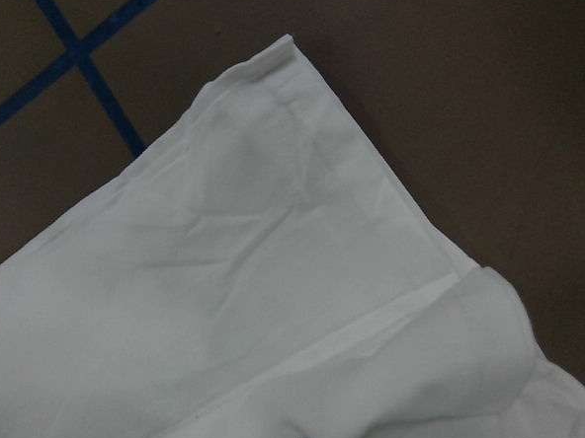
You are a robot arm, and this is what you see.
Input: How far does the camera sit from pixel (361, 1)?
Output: 9.7 in
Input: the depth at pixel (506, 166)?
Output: 9.6 in
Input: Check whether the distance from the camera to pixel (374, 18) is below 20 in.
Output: yes
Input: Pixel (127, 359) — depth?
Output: 11.5 in
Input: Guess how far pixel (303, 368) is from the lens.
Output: 10.6 in
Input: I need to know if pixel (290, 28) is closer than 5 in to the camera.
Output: no
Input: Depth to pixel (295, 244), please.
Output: 10.4 in
